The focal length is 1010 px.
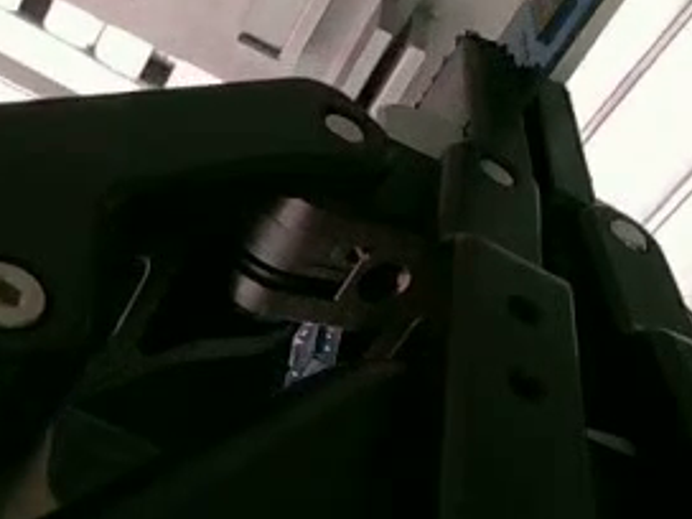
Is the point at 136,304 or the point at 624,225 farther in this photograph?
the point at 624,225

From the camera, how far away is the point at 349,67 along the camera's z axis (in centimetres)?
27.1

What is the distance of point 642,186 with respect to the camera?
1.031 ft

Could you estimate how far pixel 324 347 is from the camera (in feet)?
0.379

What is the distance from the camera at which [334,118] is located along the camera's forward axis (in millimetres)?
119

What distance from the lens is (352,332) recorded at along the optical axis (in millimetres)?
115

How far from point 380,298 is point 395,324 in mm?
11

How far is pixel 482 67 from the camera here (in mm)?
152

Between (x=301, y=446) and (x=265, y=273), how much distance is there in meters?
0.036

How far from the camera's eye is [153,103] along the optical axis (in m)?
0.104

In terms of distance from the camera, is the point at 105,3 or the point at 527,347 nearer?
the point at 527,347

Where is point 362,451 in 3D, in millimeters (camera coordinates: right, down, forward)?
(1, 15, 82)

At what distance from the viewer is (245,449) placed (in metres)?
0.078

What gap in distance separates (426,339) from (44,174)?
3.7cm

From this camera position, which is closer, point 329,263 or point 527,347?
point 527,347

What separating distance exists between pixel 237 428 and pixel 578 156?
0.082 m

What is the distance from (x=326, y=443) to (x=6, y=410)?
0.079 feet

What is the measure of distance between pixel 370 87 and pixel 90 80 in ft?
0.309

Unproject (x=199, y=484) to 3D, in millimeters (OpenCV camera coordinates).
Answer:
(-10, 16, 74)

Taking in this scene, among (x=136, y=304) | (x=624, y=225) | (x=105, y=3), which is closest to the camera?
(x=136, y=304)

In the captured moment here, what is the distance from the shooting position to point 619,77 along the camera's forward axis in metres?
0.293

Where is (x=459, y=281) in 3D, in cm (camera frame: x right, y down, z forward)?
(1.1, 0.2, 9.6)

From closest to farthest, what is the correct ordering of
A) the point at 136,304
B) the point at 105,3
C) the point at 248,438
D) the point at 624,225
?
the point at 248,438 < the point at 136,304 < the point at 624,225 < the point at 105,3
